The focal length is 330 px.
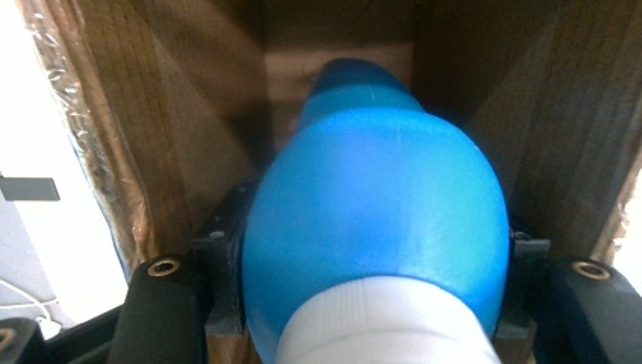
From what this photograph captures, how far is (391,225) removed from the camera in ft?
0.20

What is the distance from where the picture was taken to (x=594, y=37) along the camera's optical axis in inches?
2.61

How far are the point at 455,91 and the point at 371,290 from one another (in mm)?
107

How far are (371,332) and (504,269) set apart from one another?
0.124 ft

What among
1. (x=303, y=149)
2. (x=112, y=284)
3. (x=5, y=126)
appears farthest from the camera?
(x=112, y=284)

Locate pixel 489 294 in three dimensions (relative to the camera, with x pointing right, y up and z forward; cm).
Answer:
(3.4, -2.3, 6.6)

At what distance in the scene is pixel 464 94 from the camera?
0.13 m

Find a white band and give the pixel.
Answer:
(379, 331)

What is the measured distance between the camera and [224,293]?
0.238ft

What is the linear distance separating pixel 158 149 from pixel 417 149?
0.06 meters

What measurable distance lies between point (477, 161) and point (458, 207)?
0.01 meters

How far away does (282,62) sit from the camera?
0.20 m

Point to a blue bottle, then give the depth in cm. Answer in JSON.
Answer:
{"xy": [374, 211], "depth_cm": 6.2}

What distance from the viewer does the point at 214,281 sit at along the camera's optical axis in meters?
0.07

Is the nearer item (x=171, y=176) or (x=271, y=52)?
(x=171, y=176)

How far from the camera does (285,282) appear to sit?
65 mm

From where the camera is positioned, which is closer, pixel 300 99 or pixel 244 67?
pixel 244 67

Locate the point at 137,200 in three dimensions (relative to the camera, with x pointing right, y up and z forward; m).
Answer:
(-0.037, -0.004, 0.065)

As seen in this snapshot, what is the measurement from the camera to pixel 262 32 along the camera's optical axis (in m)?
0.19
